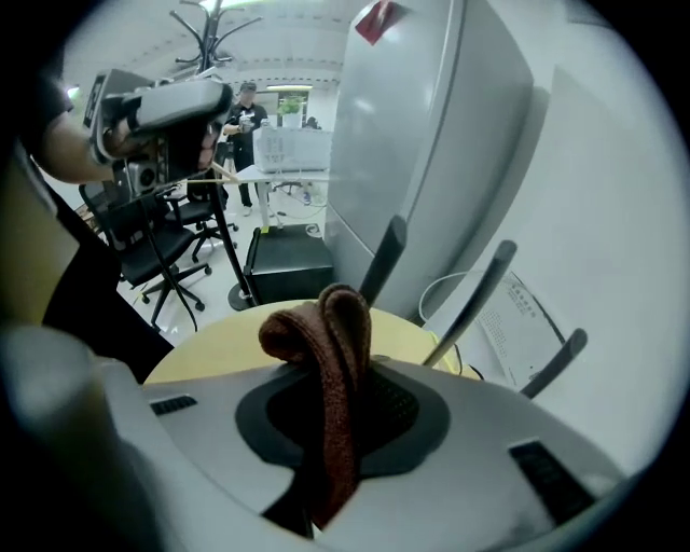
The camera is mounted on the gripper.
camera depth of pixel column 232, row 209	203 cm.
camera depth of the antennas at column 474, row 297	8 cm.
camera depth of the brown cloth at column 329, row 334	8 cm.
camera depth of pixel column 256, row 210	211 cm.
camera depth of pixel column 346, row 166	52 cm.
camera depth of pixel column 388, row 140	32 cm.
